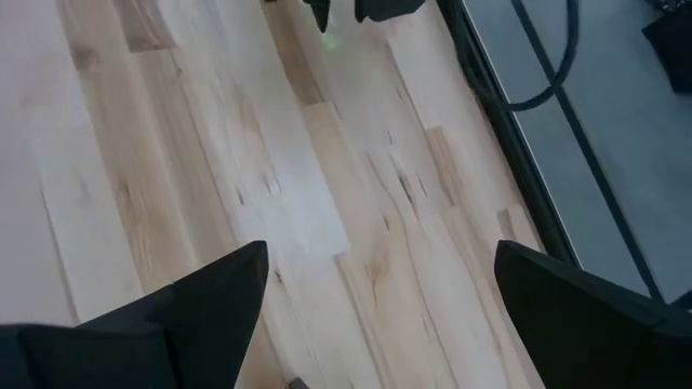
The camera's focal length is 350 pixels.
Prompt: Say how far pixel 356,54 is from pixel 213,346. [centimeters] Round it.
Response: 37 centimetres

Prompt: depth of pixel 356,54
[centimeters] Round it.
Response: 39 centimetres

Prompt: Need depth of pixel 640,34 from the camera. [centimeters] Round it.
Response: 223 centimetres

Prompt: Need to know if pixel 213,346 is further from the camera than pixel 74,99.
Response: No

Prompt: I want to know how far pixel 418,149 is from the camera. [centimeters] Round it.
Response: 39 centimetres

